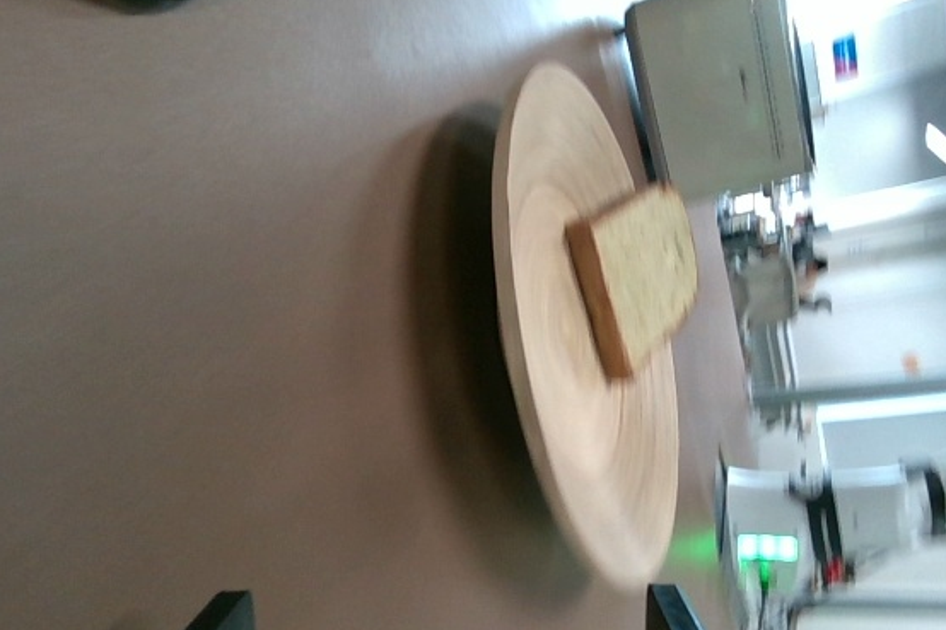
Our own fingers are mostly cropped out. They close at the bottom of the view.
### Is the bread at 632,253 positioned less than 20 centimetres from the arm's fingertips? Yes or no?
no

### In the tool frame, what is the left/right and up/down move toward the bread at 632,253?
right 10.1 centimetres, up 10.2 centimetres

